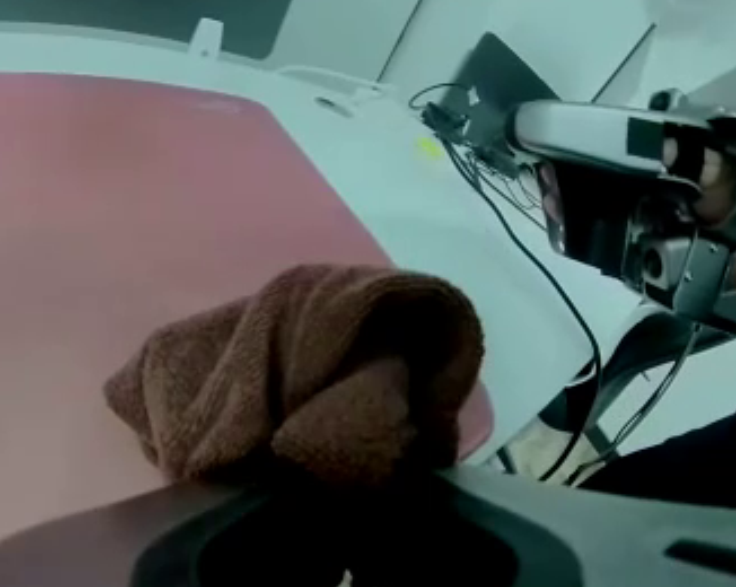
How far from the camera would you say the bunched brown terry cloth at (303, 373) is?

3 inches

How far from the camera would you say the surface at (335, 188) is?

11 inches

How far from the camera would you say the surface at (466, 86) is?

28 inches

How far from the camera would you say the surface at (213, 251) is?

6 inches

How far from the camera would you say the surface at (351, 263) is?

8 inches

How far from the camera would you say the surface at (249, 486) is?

3 inches

